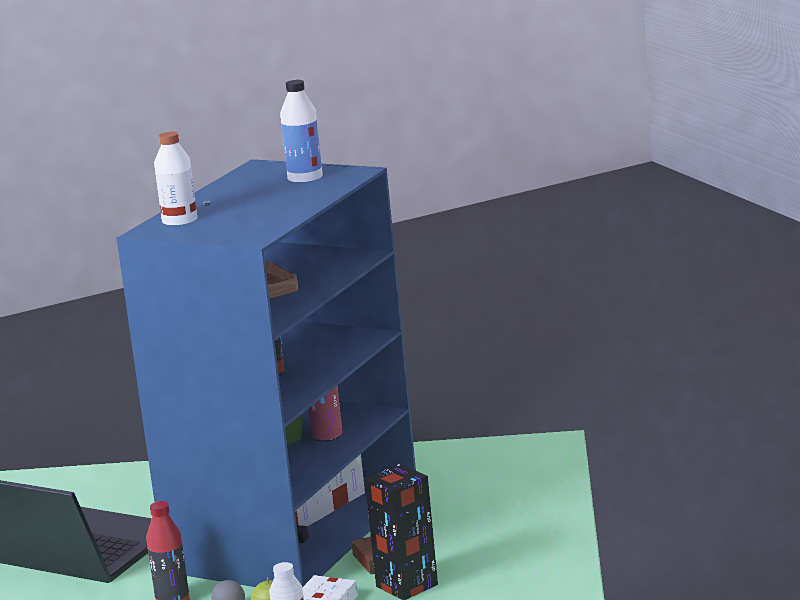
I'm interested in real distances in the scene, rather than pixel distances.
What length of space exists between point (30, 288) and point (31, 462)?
1.252 m

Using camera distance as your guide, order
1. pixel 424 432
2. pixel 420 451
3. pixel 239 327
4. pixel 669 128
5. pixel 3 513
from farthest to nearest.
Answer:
pixel 669 128
pixel 424 432
pixel 420 451
pixel 3 513
pixel 239 327

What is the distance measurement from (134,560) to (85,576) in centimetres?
8.8

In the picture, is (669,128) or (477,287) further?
(669,128)

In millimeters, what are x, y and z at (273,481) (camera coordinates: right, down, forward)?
(-200, 287, 3426)

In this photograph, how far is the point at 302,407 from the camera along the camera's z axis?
3440 mm

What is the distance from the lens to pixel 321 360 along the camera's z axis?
3.621 meters

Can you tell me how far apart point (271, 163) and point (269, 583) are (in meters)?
0.741

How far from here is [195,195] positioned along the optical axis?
11.714ft

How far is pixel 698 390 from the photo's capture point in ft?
19.557

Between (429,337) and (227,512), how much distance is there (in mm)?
3058

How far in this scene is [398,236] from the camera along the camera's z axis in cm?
743.7

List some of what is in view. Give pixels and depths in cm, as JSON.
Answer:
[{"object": "laptop", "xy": [65, 534], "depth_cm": 354.4}, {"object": "bottle", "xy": [285, 583], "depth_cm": 329.7}]

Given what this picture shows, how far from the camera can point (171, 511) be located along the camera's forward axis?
3546 millimetres

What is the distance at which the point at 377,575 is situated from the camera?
11.384ft

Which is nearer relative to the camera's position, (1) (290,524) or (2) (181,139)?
(1) (290,524)

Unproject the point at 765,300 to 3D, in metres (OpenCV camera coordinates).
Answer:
(1.104, 0.002, 6.554)

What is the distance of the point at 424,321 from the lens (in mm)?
6650
